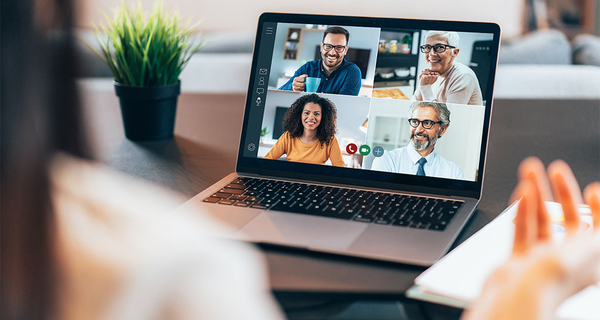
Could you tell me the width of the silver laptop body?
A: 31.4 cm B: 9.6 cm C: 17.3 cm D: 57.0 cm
A
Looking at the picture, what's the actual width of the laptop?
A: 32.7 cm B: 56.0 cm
A
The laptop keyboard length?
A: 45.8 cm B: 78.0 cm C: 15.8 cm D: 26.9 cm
D
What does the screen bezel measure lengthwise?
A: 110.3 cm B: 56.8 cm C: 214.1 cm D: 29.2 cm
D
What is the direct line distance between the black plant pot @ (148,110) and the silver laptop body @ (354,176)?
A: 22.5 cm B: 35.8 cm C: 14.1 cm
B
